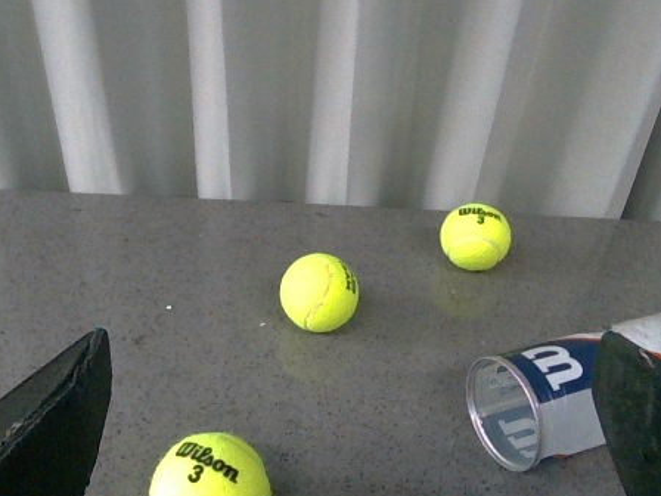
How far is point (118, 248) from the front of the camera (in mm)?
598

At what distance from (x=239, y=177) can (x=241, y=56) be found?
147 mm

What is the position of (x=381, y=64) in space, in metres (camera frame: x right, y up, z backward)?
(0.053, 0.195, -0.625)

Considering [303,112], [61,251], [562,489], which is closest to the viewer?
[562,489]

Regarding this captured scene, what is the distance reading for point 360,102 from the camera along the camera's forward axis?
641 millimetres

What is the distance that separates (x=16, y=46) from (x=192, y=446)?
20.32 inches

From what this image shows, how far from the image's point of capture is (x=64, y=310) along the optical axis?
1.670ft

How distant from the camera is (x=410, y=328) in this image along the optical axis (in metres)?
0.53

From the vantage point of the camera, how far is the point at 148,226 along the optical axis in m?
0.64

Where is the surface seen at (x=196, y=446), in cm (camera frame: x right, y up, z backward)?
(-7.6, -11.3, -33.3)

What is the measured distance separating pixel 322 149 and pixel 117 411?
38.1 centimetres

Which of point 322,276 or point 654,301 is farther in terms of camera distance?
point 654,301

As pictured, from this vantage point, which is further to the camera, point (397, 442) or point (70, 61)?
point (70, 61)

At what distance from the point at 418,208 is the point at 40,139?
47.1 cm

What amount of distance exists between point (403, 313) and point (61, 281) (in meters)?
0.32

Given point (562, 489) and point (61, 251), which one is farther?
point (61, 251)

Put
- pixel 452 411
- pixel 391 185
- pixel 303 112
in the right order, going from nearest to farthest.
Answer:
pixel 452 411, pixel 303 112, pixel 391 185

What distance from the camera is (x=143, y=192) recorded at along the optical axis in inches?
28.71

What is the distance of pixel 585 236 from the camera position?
709 mm

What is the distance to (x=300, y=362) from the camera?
0.48 metres

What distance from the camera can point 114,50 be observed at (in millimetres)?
609

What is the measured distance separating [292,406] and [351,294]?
0.10 m

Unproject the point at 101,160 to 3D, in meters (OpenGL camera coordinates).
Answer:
(-0.271, 0.103, -0.676)
